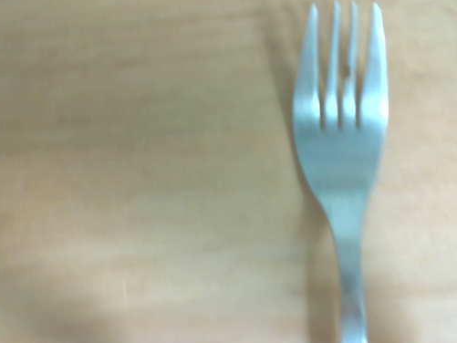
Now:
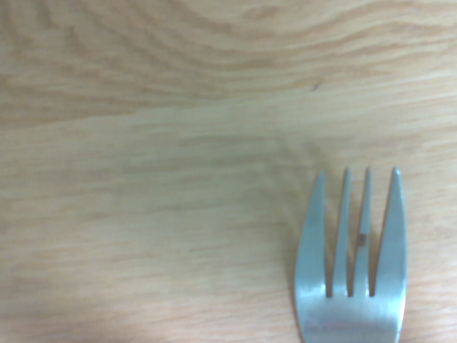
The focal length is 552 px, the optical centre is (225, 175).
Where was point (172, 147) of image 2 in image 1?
[191, 5]
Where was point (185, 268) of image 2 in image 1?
[201, 107]
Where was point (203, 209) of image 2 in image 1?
[217, 57]
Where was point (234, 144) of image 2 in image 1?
[243, 3]
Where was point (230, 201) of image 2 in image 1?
[239, 50]
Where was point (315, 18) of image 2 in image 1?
out of view
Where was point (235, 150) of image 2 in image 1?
[244, 8]
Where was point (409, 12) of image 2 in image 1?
out of view
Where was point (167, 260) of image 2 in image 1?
[186, 100]
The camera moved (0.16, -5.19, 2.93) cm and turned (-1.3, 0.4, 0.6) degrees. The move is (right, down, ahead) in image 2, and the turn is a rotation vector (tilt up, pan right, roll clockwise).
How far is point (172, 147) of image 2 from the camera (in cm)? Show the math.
Same point in image 1: (191, 5)
Lens distortion: small
Corrected for the turn = (191, 5) rotated by (1.3, -0.4, -0.6) degrees = (185, -9)
Parallax in y = -9 - 147 = -156 px
Pixels from centre = -9 - 175 = -184 px
Depth = (focal length * move down - pixels from centre * move ahead) / parallax = (552 * (-5.19) - (-184) * 2.93) / (-156) = (-2864.88 - (-539.12)) / (-156) = -2325.76 / (-156) = 14.9 cm
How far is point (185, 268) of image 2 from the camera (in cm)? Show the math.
Same point in image 1: (201, 107)
Lens distortion: small
Corrected for the turn = (201, 107) rotated by (1.3, -0.4, -0.6) degrees = (196, 94)
Parallax in y = 94 - 268 = -174 px
Pixels from centre = 94 - 175 = -81 px
Depth = (focal length * move down - pixels from centre * move ahead) / parallax = (552 * (-5.19) - (-81) * 2.93) / (-174) = (-2864.88 - (-237.33)) / (-174) = -2627.55 / (-174) = 15.1 cm
